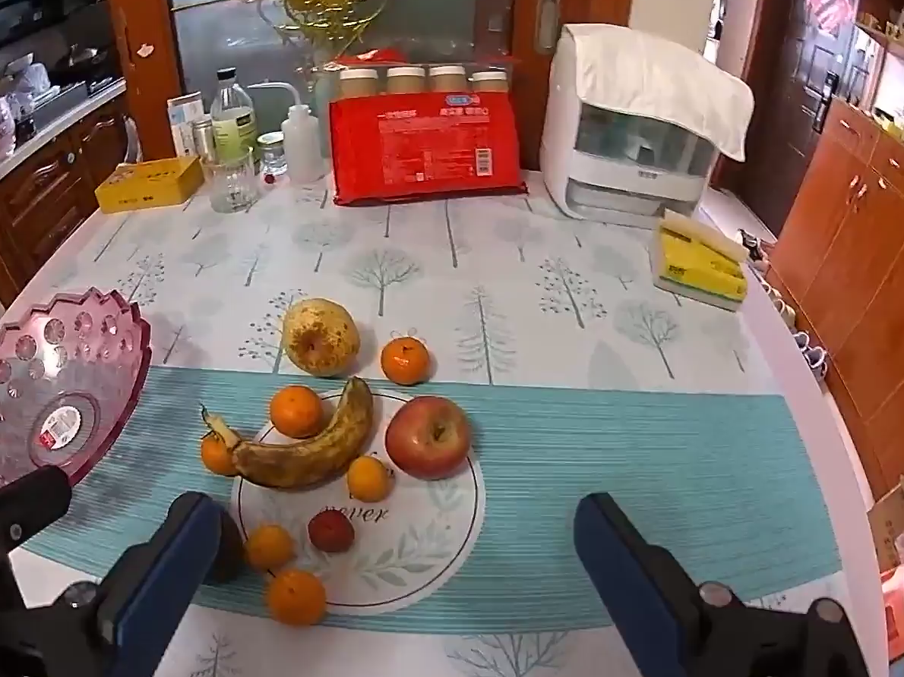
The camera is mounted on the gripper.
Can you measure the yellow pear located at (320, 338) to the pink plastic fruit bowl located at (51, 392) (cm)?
about 32.1 cm
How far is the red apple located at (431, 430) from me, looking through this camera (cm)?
about 33.9 cm
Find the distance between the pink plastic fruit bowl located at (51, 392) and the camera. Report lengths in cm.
about 41.0 cm
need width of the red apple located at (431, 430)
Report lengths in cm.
about 6.3 cm
